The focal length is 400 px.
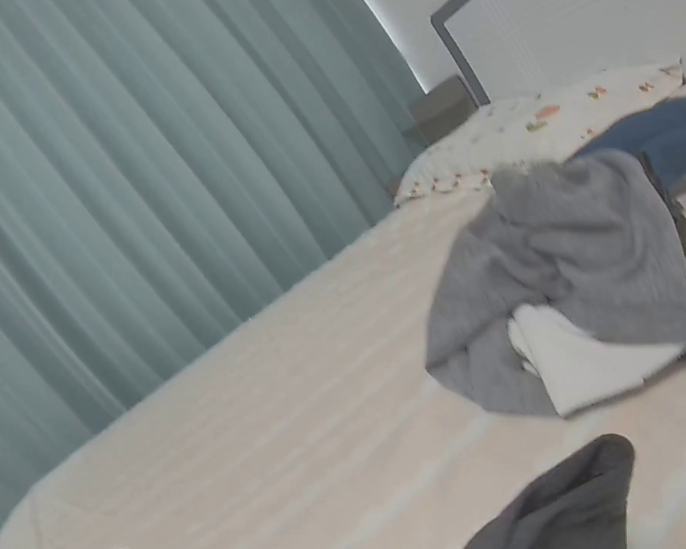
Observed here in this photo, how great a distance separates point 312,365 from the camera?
0.569 m

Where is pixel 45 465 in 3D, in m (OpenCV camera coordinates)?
(-1.222, 0.742, 1.225)

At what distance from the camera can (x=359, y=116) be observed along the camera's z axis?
153.7 centimetres

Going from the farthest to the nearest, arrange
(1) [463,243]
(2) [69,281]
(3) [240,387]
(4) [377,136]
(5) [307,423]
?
(4) [377,136] > (2) [69,281] > (3) [240,387] > (5) [307,423] > (1) [463,243]

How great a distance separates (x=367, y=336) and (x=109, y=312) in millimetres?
1133

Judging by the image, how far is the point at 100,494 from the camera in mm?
587

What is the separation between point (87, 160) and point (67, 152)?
86 millimetres

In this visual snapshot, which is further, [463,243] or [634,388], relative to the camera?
[463,243]

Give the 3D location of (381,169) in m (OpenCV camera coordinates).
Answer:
(0.153, -0.418, 1.588)

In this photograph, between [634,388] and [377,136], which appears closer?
[634,388]

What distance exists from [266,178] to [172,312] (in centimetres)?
58.4

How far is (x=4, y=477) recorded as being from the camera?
1172mm

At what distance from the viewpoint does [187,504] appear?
15.85 inches

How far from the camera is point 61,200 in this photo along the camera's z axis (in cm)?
120.0

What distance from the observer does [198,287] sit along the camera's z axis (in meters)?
1.361

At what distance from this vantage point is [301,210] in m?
1.449

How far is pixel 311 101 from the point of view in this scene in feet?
4.767

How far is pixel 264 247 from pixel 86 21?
107.7 centimetres

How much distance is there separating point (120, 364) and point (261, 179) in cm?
85.1

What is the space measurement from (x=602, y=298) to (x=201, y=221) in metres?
1.312

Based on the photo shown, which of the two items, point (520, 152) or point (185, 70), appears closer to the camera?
point (520, 152)

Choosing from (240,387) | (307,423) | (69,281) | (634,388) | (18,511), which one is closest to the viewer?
(634,388)

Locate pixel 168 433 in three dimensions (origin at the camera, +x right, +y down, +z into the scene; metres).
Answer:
(-0.331, 0.294, 0.664)
